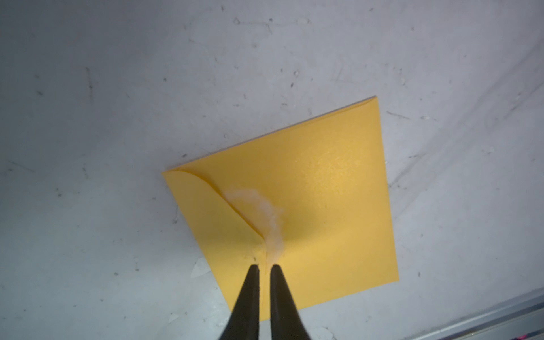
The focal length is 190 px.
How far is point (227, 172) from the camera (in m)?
0.098
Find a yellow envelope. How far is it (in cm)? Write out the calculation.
Location: (323, 191)
Edges: (203, 253), (387, 188)
Size in the image = sqrt((387 - 203)**2 + (253 - 188)**2) = 195 px
Physical size ~ 11.0 cm
Distance = focal length * physical size / size in the image = 190 * 11.0 / 195 = 10.7 cm
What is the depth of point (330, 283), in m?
0.123
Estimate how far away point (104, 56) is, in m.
0.081
